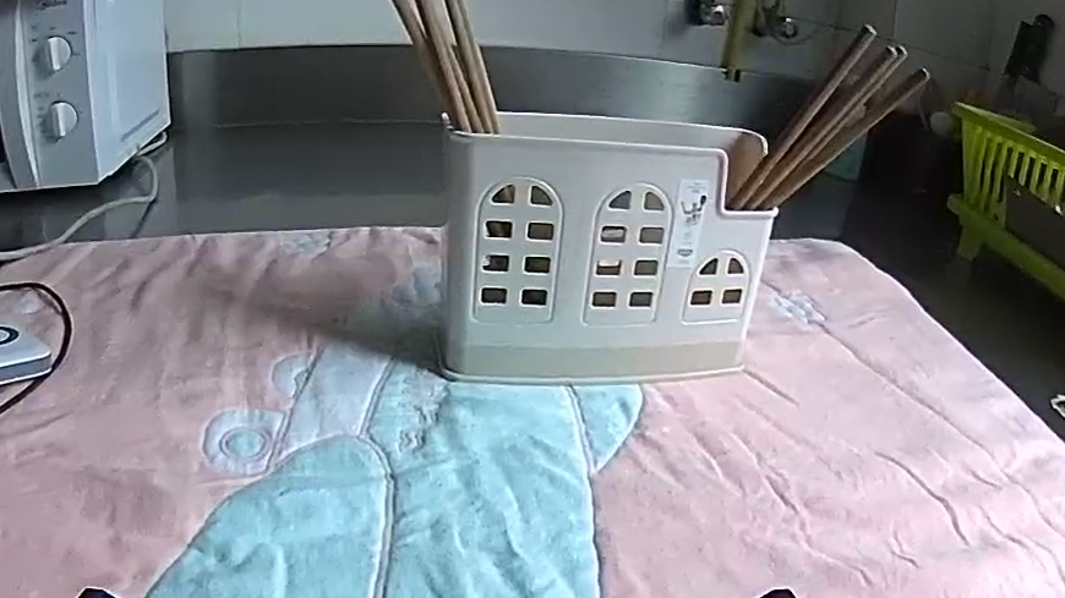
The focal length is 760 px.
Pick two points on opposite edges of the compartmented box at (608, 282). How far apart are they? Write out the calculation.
Actual span ~ 15.7 cm
Edge pixels: (608, 380), (610, 118)
Apparent span = sqrt((610 - 608)**2 + (380 - 118)**2) = 262 px
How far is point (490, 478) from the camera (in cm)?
36.1
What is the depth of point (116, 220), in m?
0.692
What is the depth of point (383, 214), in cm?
71.7
